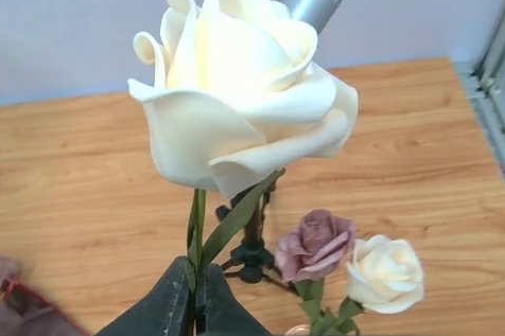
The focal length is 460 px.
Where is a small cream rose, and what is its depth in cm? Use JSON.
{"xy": [385, 272], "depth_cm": 24.8}
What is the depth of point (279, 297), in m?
0.478
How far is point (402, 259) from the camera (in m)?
0.251
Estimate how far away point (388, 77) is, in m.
0.628
